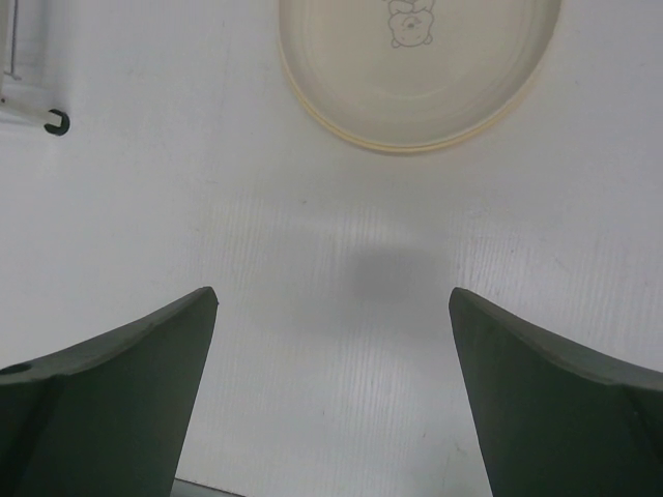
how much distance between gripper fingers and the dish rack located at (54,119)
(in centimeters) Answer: 36.1 cm
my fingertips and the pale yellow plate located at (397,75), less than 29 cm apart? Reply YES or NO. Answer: YES
